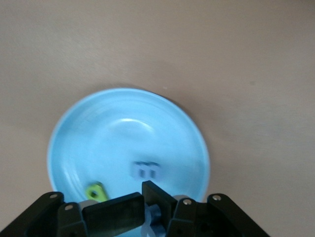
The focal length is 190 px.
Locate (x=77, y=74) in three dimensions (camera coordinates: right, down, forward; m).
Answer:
(-0.104, -0.058, 0.242)

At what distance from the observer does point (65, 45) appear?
9.30 inches

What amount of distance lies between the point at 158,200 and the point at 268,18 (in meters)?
0.24

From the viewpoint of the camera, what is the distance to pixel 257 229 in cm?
8.7

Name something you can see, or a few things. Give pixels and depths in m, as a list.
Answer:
- green letter (95, 191): 0.258 m
- speckled blue plate (123, 113): 0.238 m
- blue letter (146, 169): 0.251 m

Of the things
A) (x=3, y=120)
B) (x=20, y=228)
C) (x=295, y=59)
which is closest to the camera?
(x=20, y=228)

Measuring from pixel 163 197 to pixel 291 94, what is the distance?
220mm

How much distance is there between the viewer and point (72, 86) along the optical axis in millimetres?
245

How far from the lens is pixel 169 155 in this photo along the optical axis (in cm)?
24.8

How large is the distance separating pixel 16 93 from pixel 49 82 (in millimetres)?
47

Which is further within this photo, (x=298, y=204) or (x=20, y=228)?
(x=298, y=204)

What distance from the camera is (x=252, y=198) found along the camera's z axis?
26.5 cm

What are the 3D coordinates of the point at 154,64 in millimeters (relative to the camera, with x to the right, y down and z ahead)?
(-5, -69, 237)

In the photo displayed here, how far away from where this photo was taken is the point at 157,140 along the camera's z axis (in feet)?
0.81

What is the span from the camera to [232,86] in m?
0.24

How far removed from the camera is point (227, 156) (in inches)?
10.04

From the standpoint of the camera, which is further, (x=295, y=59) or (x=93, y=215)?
(x=295, y=59)

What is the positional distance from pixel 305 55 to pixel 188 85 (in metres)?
0.15
